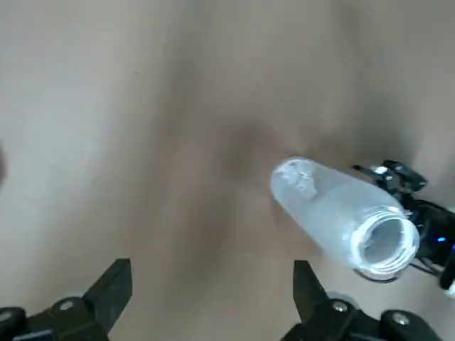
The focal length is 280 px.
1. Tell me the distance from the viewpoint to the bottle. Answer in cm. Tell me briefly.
Maybe 25.2 centimetres.
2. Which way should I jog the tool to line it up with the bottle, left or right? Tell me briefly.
The answer is right.
